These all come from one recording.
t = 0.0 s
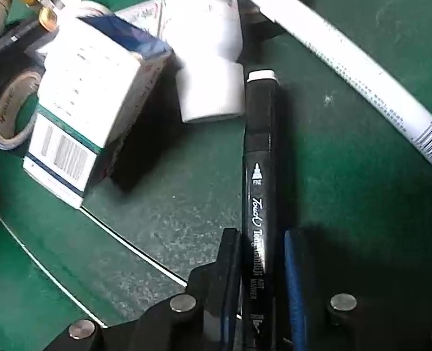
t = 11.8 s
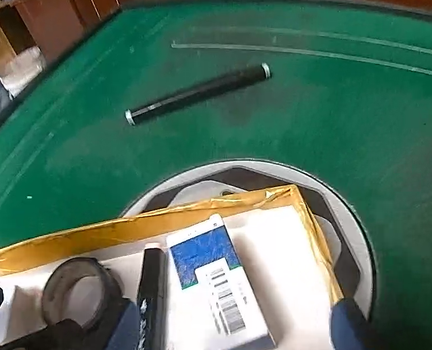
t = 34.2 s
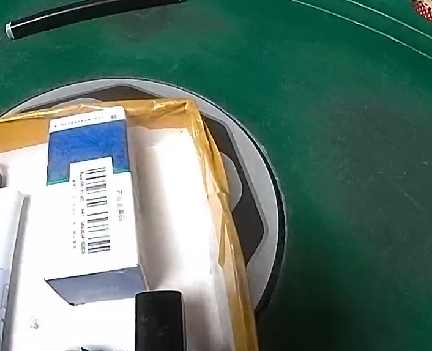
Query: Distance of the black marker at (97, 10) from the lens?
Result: 10.7 inches
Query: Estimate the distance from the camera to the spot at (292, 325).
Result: 5.8 inches
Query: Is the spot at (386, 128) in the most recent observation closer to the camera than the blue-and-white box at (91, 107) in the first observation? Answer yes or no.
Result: no
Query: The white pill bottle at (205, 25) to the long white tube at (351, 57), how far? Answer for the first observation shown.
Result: 2.5 inches
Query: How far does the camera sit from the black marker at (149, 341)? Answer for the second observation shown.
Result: 7.1 inches
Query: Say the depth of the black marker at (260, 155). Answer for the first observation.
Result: 4.9 inches
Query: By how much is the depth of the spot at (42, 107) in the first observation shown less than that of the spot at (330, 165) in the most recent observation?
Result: 3.1 inches
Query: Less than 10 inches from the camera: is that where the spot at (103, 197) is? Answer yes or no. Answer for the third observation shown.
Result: yes
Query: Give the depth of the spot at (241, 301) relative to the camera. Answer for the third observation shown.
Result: 4.1 inches
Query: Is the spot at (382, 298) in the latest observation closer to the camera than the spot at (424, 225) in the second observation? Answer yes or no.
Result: yes
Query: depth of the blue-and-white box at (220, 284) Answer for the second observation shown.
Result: 6.7 inches
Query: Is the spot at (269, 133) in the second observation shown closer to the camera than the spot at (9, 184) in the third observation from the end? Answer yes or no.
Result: no
